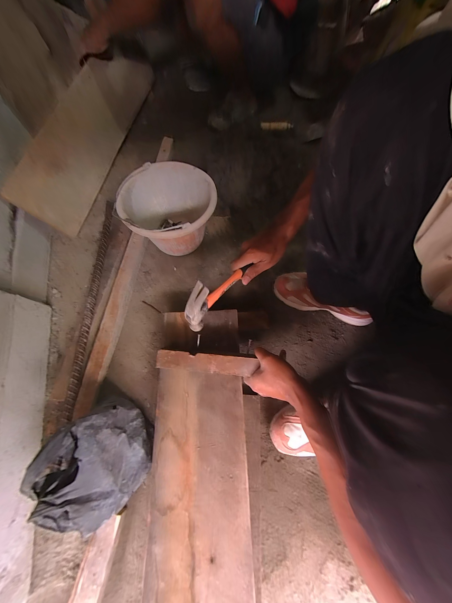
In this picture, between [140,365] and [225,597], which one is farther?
[140,365]

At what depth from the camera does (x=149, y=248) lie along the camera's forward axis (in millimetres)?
632

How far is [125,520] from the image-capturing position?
40.5 cm

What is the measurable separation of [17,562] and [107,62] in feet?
4.356

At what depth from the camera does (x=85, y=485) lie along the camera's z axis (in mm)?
308

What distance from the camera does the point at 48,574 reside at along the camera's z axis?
1.240 ft

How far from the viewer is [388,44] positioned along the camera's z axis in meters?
0.748

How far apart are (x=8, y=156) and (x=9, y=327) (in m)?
0.505

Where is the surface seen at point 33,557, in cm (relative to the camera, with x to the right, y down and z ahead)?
(-38.4, 50.9, 38.2)

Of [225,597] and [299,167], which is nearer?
[225,597]

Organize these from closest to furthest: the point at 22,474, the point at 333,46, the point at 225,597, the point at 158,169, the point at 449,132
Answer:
1. the point at 449,132
2. the point at 225,597
3. the point at 22,474
4. the point at 158,169
5. the point at 333,46

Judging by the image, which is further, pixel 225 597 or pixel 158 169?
pixel 158 169

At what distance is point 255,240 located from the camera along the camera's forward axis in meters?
0.393

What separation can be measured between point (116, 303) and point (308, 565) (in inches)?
27.87

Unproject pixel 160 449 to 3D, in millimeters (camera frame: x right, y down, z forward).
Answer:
(-129, 292, 380)

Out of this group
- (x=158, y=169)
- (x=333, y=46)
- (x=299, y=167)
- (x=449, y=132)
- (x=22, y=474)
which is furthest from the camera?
(x=333, y=46)

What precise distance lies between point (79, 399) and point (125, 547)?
1.017 ft

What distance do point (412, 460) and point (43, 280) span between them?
2.692 ft

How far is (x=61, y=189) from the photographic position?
0.602 m

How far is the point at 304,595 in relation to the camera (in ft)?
1.224

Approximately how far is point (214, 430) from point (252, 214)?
0.641 metres

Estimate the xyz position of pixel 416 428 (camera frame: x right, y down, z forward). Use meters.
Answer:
(0.091, 0.060, 0.091)

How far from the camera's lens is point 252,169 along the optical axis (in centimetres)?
64.4
